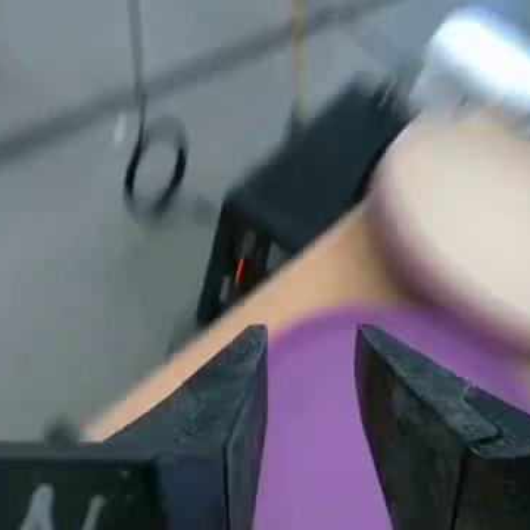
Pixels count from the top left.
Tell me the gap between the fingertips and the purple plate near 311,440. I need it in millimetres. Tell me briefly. Roughly 162 mm.
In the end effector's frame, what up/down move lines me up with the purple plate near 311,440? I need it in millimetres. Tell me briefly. Move the gripper 117 mm down.
